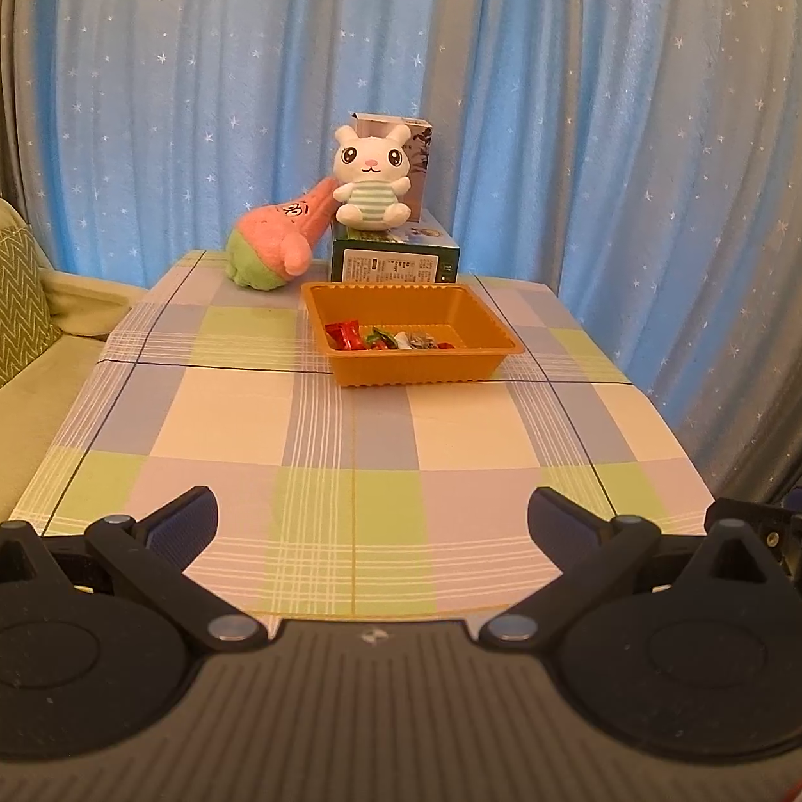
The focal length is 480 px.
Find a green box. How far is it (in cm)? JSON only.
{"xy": [416, 251], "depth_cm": 75.2}
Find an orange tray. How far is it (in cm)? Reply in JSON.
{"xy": [448, 312], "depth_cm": 78.5}
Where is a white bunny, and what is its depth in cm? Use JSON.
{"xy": [370, 168], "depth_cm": 71.5}
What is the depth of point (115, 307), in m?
1.205
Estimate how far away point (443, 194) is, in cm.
95.9
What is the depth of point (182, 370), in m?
0.610
